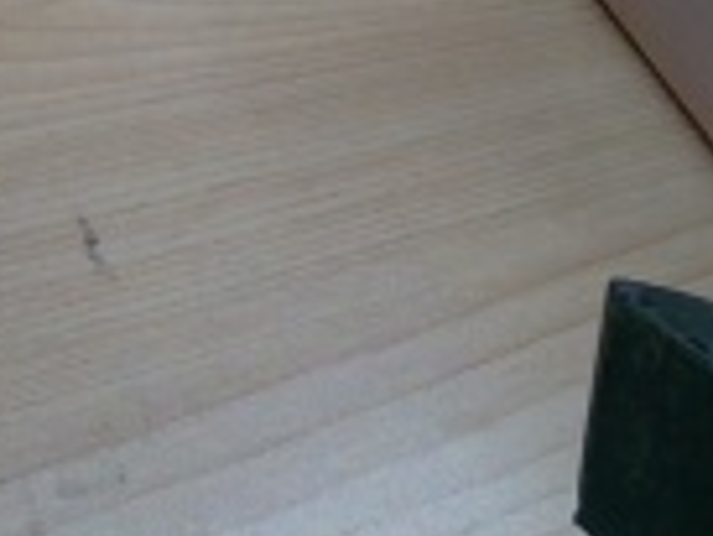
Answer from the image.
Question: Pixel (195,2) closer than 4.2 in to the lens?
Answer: no

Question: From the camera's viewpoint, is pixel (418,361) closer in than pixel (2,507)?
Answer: no

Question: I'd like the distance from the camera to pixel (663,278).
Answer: 9.5 in

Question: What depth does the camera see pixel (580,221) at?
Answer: 9.6 in

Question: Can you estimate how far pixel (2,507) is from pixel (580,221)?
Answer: 5.1 in

